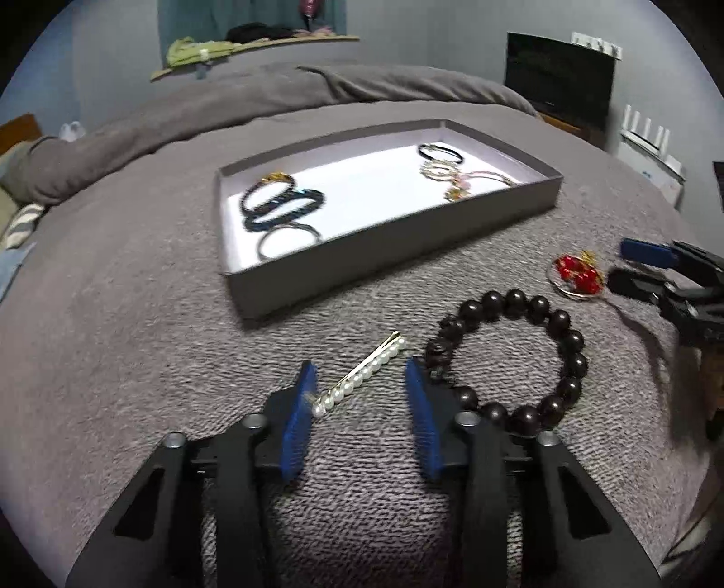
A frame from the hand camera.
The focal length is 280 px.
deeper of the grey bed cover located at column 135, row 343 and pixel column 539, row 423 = The grey bed cover located at column 135, row 343
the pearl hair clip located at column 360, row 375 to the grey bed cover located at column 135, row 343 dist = 145mm
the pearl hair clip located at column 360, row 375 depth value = 120mm
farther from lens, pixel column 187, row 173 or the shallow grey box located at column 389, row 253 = Pixel column 187, row 173
